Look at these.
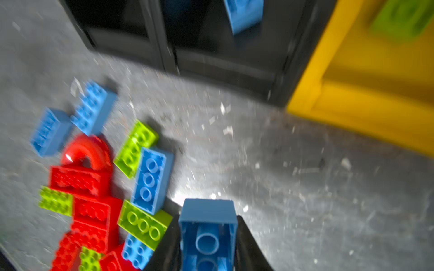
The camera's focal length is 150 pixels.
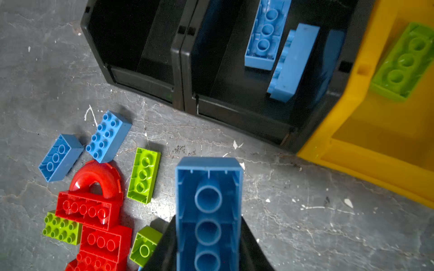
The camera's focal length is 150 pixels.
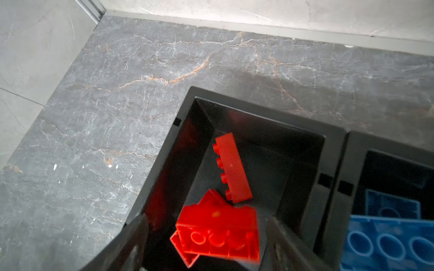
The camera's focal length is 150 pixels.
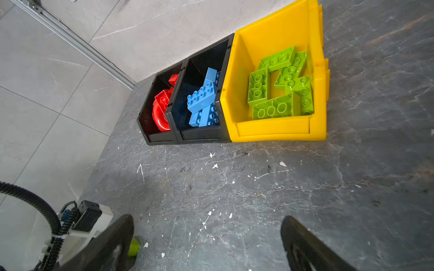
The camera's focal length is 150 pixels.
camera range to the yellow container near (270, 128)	200mm
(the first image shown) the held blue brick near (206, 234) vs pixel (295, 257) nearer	the held blue brick near (206, 234)
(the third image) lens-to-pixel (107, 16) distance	380mm
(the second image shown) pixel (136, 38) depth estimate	212mm
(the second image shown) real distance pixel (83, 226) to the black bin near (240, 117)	247mm
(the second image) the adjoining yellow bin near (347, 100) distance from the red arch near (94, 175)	290mm
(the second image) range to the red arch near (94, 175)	219mm
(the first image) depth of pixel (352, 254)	137mm
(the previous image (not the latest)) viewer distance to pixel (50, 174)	278mm
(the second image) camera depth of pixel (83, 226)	205mm
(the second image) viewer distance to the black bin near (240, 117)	147mm
